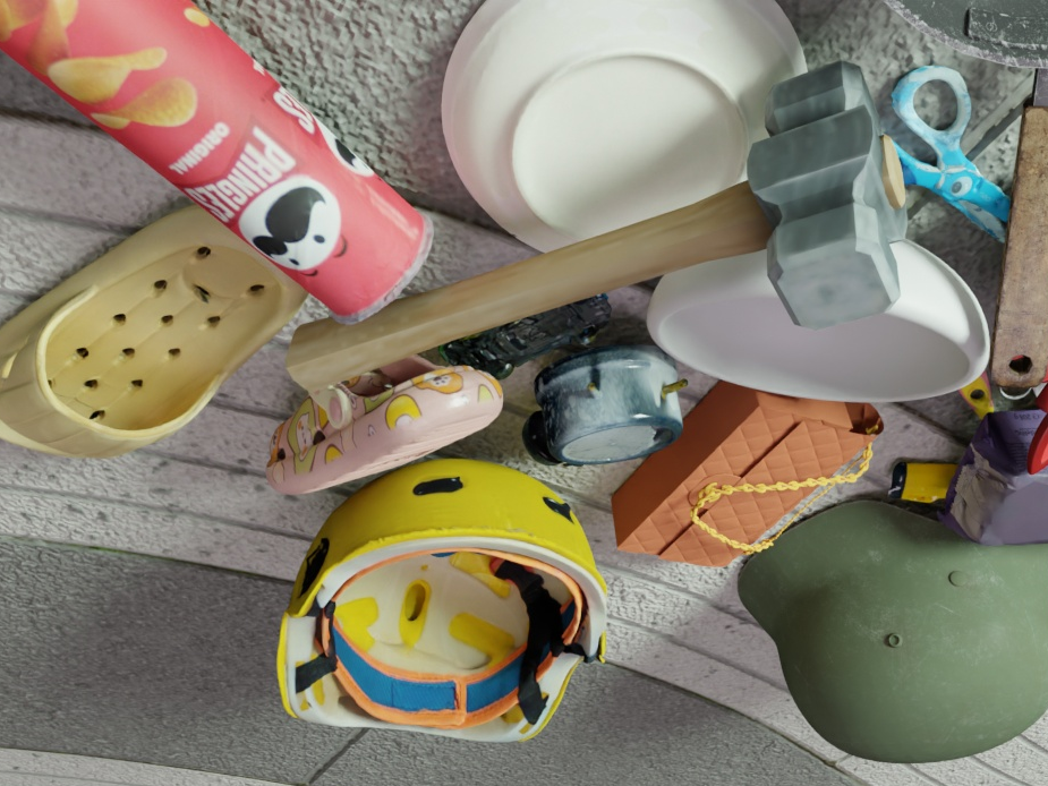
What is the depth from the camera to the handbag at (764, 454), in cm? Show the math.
Edge pixels: (619, 548), (877, 412)
Actual size parallel to the image plane ≈ 20.0 cm
Apparent size = √((877 - 619)² + (548 - 412)²) = 292 px
Focal length ≈ 1040 px
Distance = focal length · actual size / apparent size = 1040 · 20.0 / 292 = 71.2 cm
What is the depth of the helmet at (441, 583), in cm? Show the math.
Edge pixels: (282, 618), (605, 618)
Actual size parallel to the image plane ≈ 21.9 cm
Apparent size = 605 - 282 = 323 px
Distance = focal length · actual size / apparent size = 1040 · 21.9 / 323 = 70.5 cm
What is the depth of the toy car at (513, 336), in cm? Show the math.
Edge pixels: (443, 361), (610, 308)
Actual size parallel to the image plane ≈ 10.1 cm
Apparent size = √((610 - 443)² + (361 - 308)²) = 175 px
Distance = focal length · actual size / apparent size = 1040 · 10.1 / 175 = 60.0 cm
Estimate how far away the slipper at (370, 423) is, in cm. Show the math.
Edge pixels: (266, 465), (501, 387)
Actual size parallel to the image plane ≈ 14.6 cm
Apparent size = √((501 - 266)² + (465 - 387)²) = 248 px
Distance = focal length · actual size / apparent size = 1040 · 14.6 / 248 = 61.2 cm
